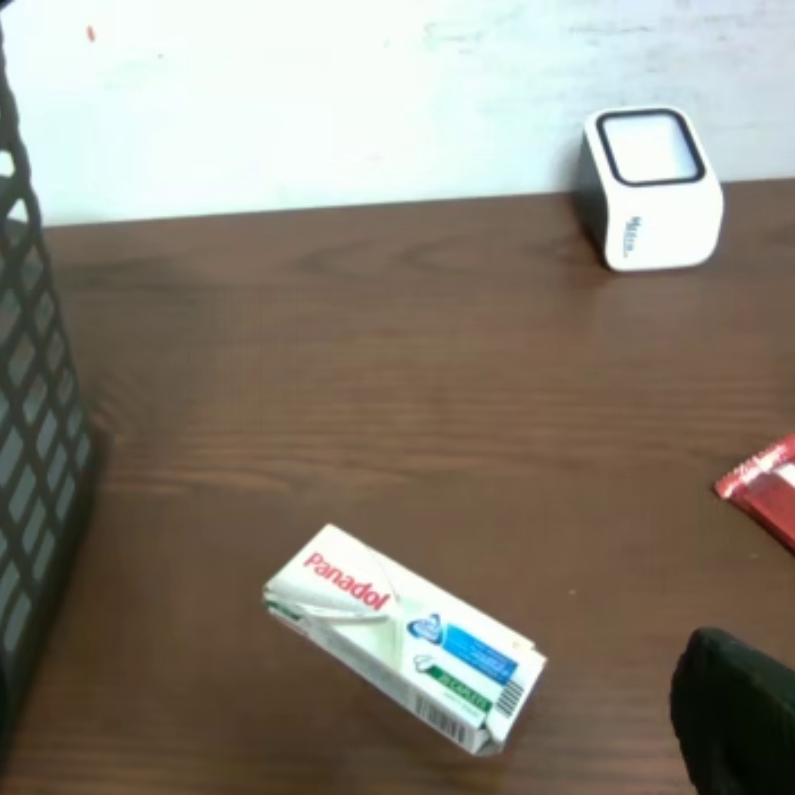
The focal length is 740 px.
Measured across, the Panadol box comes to 5 centimetres.
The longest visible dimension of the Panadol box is 13 centimetres.
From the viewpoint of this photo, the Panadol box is 33 centimetres away.
